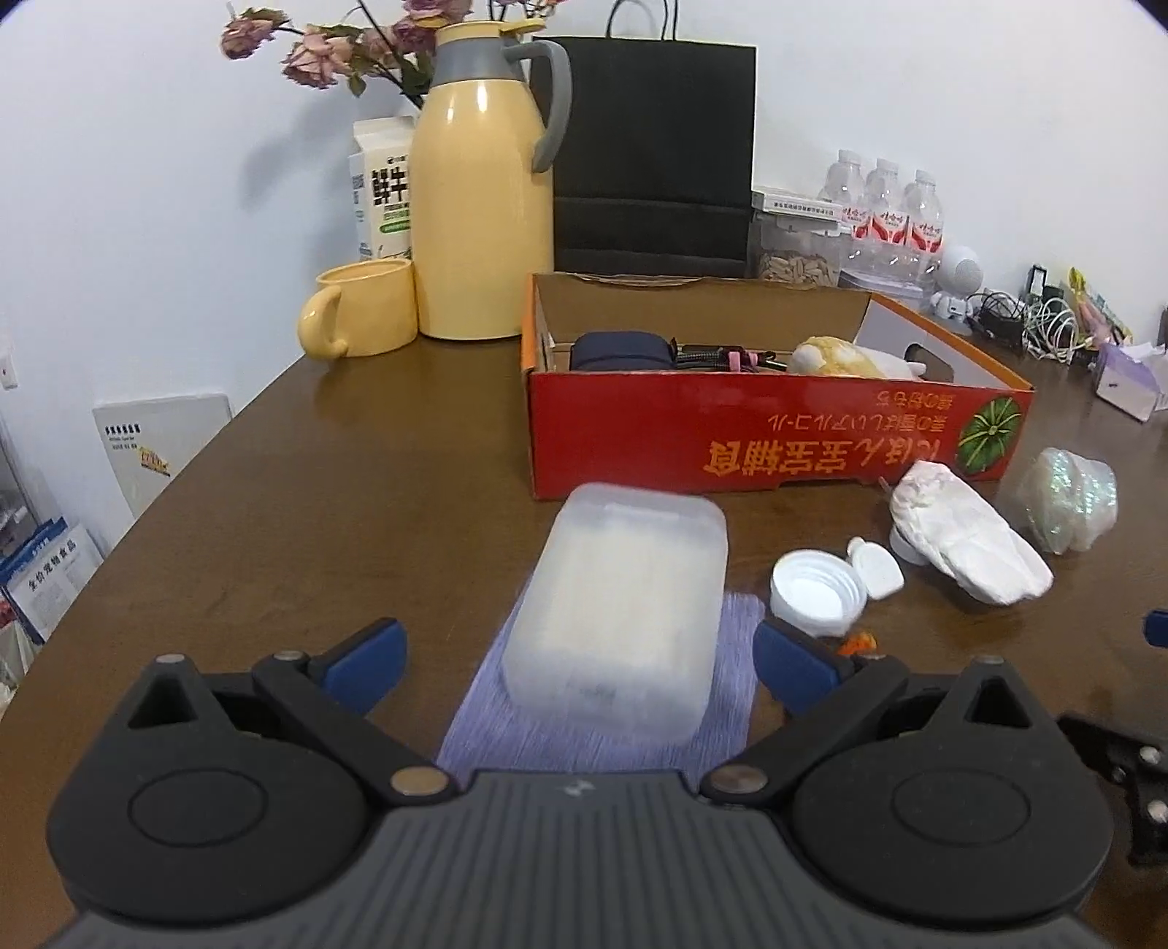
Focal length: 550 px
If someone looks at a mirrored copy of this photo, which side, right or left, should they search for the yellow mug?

right

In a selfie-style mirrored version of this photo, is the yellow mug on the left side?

no

